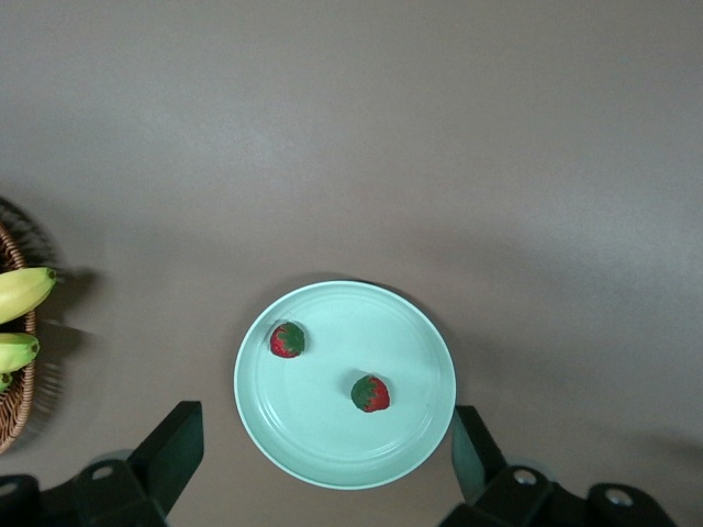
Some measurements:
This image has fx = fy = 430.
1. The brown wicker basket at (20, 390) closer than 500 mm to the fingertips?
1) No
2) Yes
2)
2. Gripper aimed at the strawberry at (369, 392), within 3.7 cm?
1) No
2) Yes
1)
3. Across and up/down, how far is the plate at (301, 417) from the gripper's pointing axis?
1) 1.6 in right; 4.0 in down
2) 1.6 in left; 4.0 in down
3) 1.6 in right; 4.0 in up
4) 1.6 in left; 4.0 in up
2)
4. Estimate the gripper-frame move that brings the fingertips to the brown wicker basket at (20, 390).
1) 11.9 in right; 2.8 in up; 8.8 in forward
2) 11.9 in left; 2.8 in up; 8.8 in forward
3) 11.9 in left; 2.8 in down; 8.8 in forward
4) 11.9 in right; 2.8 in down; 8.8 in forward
3)
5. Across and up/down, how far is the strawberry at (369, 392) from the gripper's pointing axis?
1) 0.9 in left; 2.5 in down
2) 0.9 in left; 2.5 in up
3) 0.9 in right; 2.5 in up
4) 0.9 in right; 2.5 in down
4)
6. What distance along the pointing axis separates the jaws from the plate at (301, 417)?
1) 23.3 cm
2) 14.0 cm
1)
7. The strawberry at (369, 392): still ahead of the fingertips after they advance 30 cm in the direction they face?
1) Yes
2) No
2)
